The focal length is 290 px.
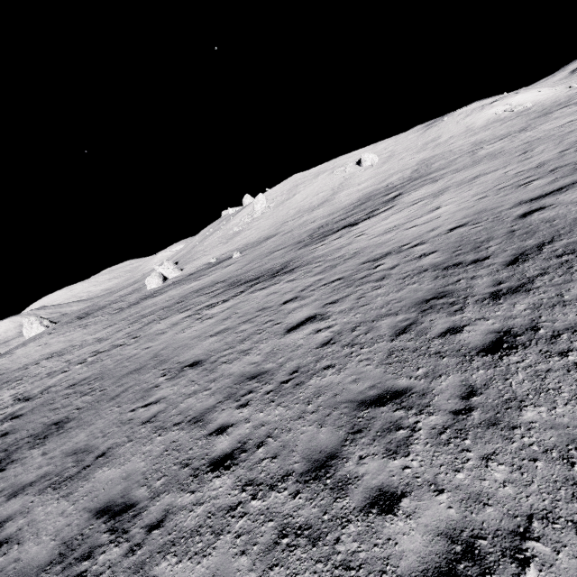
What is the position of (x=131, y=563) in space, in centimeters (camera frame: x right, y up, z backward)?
(-250, -436, -458)

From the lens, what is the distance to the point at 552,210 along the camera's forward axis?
10.5 m

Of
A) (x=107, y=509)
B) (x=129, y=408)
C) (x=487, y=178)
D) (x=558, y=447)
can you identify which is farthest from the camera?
(x=487, y=178)

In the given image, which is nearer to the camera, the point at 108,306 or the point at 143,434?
the point at 143,434

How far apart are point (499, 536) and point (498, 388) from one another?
227cm

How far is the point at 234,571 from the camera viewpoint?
3838mm

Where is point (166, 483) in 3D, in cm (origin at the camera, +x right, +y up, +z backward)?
(-249, -399, -589)

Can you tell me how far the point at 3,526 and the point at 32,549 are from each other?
2.01 meters

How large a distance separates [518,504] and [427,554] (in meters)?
1.17

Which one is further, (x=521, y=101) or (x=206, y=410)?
(x=521, y=101)

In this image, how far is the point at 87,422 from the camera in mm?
10461

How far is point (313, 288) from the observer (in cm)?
1361

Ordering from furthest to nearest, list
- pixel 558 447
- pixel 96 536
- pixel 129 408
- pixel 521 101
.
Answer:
pixel 521 101 > pixel 129 408 > pixel 96 536 > pixel 558 447

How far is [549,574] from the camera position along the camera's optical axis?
8.79 ft

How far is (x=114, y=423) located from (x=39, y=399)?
10.5 metres

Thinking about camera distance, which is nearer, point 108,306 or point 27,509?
point 27,509

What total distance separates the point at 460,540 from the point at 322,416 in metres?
2.89

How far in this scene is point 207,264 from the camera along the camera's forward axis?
44.4m

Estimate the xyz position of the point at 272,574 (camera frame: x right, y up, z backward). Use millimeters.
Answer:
(-198, -3587, -3615)

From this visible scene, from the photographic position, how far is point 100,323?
34.5 m

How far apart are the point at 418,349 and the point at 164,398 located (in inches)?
319

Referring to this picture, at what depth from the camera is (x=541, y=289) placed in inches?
259

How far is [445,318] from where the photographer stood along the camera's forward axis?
7.10 metres
